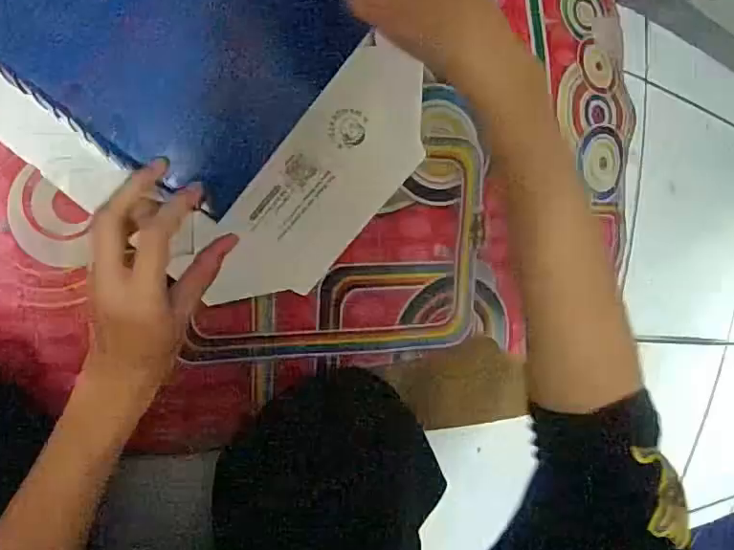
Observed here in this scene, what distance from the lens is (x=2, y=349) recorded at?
16.01 inches

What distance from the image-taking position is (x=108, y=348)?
0.308 meters

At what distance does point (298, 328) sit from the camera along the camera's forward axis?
507 millimetres

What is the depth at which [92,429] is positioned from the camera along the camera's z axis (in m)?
0.311

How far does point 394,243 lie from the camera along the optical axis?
0.527 metres

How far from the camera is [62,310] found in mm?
420

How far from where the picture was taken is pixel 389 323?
537 mm

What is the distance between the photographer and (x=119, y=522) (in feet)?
1.429
